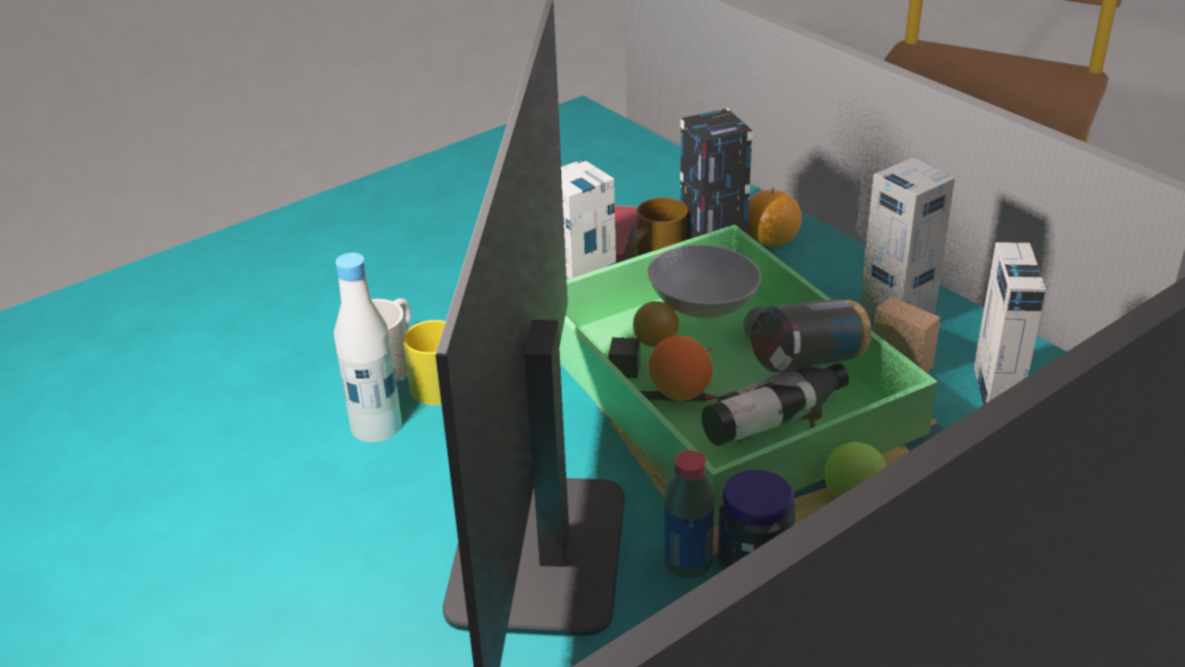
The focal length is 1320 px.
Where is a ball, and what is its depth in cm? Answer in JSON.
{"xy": [654, 322], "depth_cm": 157.8}
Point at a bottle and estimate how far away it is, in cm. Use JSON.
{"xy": [755, 411], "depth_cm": 142.2}
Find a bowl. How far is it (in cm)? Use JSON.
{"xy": [704, 280], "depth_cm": 168.5}
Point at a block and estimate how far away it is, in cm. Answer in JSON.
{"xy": [626, 356], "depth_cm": 159.3}
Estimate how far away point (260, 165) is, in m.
3.427
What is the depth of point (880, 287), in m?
1.653
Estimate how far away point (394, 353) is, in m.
1.604
